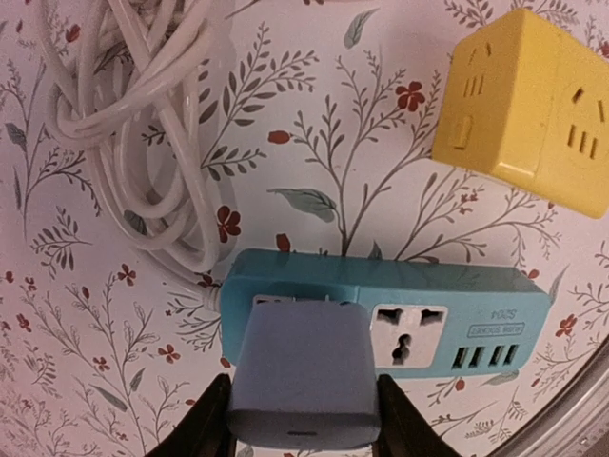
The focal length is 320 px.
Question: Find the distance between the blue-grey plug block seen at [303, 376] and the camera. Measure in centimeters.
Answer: Approximately 8.2 cm.

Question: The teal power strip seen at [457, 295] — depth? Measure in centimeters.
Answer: Approximately 12.5 cm.

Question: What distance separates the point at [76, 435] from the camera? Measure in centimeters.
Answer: Approximately 21.6 cm.

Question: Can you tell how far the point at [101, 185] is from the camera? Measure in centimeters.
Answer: Approximately 13.3 cm.

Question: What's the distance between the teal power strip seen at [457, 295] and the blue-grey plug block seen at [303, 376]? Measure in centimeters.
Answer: Approximately 7.9 cm.

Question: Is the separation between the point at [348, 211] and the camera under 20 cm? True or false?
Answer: True.

